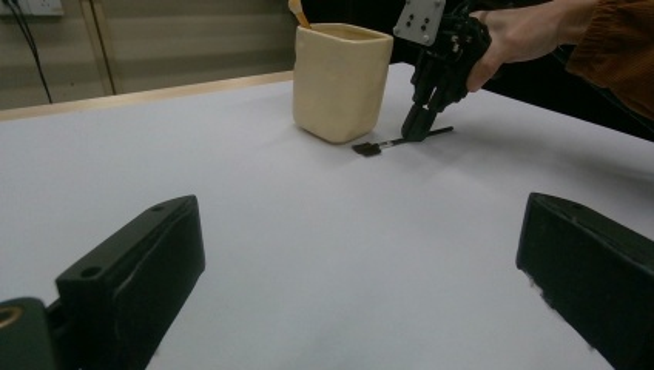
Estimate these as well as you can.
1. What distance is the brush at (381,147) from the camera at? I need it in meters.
0.380 m
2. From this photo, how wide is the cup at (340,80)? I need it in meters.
0.098 m
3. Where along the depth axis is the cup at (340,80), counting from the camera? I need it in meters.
0.327 m
